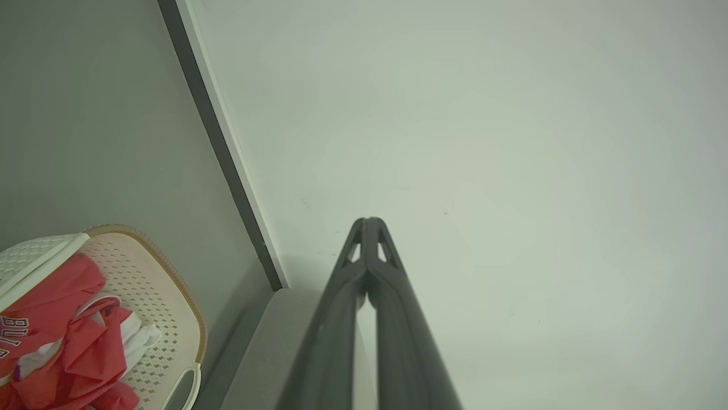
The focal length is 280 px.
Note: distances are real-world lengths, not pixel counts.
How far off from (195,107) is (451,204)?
65.5cm

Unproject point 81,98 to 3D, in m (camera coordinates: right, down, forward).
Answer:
(-0.429, -0.182, 0.393)

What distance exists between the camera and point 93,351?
38.0 cm

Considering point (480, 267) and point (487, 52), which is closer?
point (487, 52)

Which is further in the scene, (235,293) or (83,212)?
(235,293)

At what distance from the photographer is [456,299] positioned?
2.708 ft

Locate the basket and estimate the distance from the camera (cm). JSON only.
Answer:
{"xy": [165, 296], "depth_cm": 41.8}

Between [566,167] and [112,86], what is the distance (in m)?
0.902

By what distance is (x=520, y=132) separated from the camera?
594mm

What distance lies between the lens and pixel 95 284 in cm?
38.3

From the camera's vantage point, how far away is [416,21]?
0.515 meters

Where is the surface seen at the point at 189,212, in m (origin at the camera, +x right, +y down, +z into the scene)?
(-0.393, -0.013, 0.614)

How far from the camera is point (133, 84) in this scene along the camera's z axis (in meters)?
0.480

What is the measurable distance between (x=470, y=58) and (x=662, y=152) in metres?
0.457

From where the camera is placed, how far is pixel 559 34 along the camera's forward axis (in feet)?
1.615

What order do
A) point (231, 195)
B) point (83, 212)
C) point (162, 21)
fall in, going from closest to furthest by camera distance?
point (83, 212)
point (162, 21)
point (231, 195)

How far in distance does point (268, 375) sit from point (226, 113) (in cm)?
61.5

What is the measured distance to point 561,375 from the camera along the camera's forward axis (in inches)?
33.10
